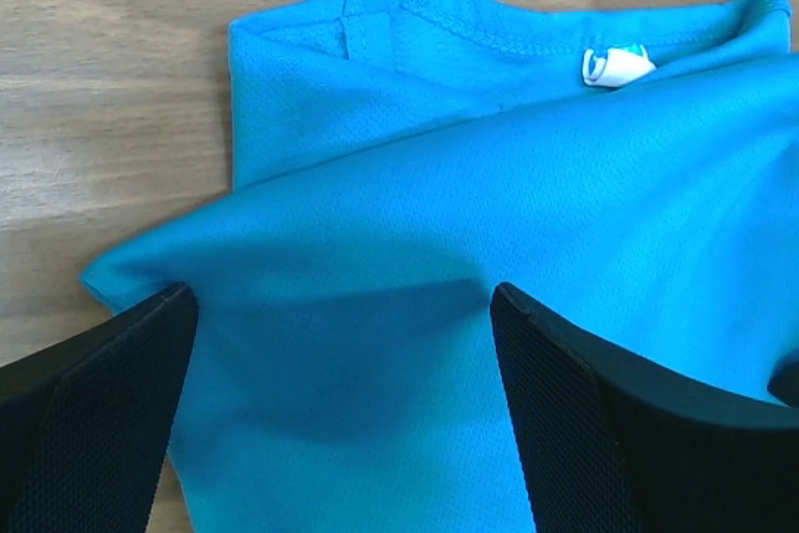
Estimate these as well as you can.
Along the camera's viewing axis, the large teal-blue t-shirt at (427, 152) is 14.9 centimeters out.
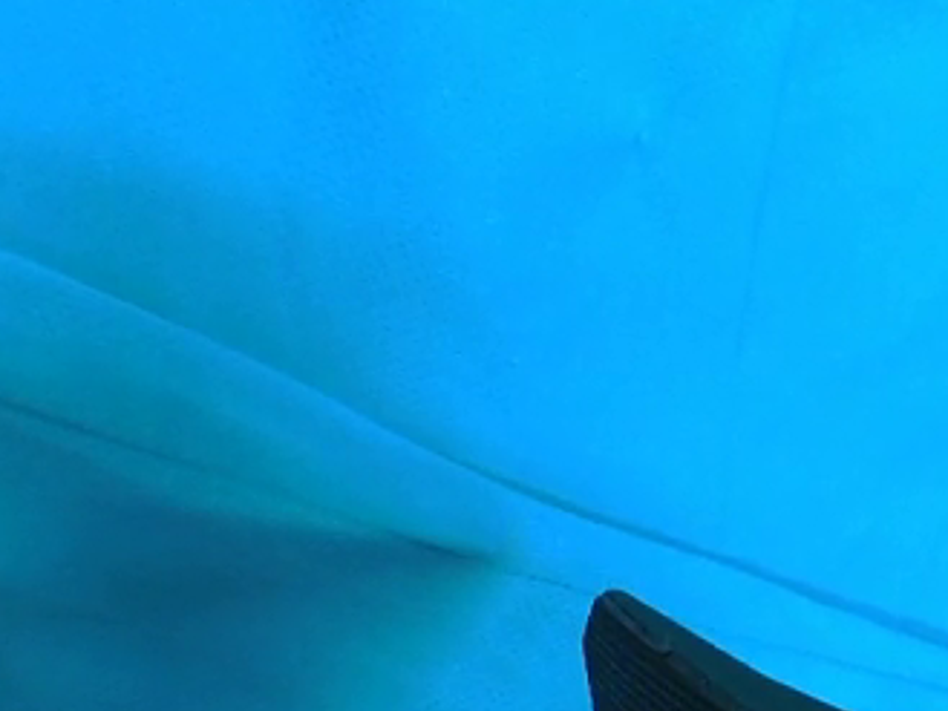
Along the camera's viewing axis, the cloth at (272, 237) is 15.4 centimeters out.
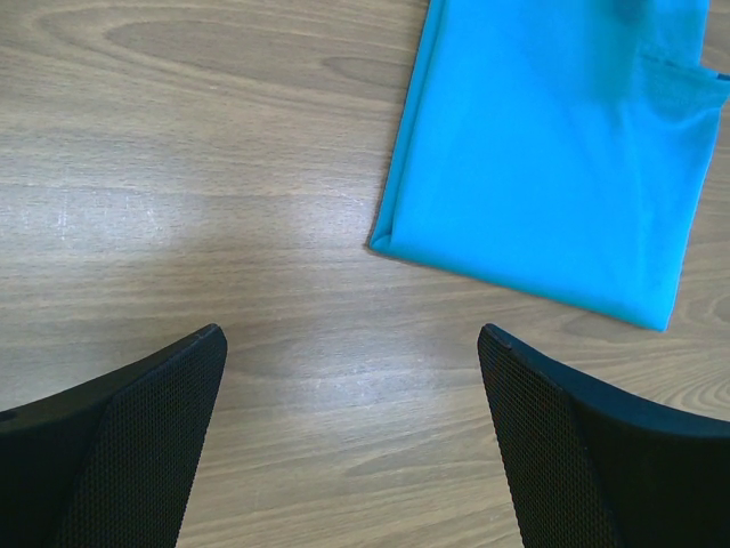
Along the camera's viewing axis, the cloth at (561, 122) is 26.8 centimeters out.
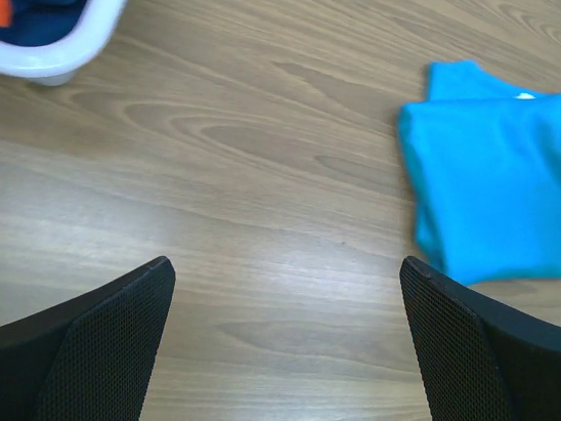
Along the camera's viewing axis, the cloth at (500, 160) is 39.4 centimeters out.
